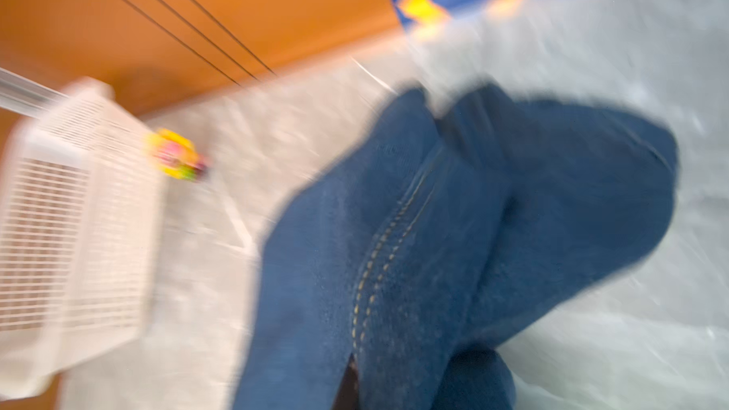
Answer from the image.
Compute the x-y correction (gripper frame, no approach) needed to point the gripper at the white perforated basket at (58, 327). Left by 32.3cm and down by 14.0cm
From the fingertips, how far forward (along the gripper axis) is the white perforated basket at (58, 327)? 14.0cm
